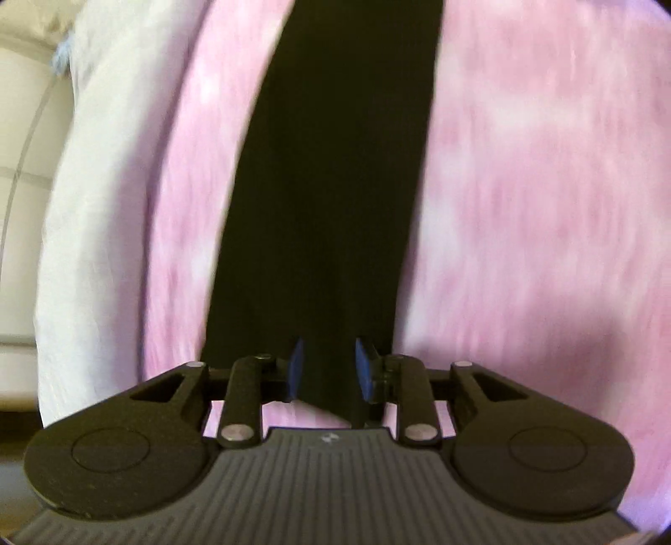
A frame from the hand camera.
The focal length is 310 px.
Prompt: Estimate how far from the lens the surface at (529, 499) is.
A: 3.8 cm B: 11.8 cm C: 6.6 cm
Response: A

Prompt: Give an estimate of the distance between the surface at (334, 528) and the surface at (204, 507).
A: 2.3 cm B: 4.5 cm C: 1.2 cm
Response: A

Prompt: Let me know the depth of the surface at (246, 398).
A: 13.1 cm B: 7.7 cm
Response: B

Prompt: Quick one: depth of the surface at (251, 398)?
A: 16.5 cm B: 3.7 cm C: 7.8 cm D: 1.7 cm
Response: C

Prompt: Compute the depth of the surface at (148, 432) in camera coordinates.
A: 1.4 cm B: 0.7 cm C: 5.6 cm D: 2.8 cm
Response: C

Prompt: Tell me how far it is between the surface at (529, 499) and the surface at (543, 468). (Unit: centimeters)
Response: 0.9 cm

